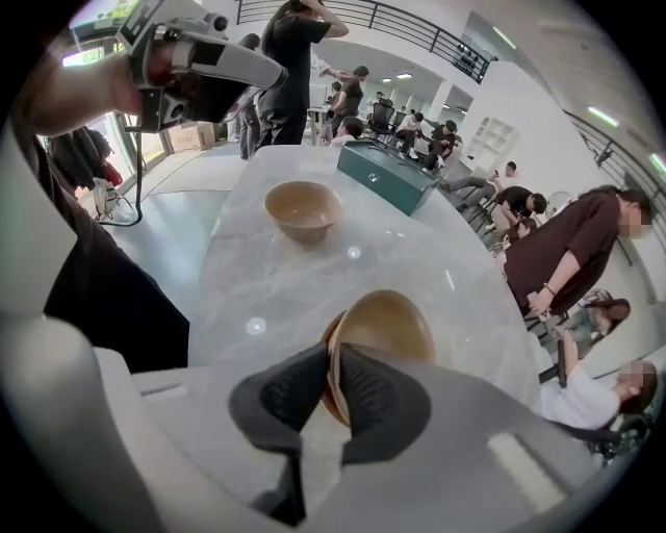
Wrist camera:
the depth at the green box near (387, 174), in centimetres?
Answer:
33.5 centimetres
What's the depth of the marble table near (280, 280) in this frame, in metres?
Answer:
0.206 metres
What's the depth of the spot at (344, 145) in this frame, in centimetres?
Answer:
36.3 centimetres
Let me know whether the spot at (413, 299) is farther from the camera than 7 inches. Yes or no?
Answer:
yes
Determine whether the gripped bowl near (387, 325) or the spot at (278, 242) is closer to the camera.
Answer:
the gripped bowl near (387, 325)
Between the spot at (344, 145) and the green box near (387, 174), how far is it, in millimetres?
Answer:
148 millimetres
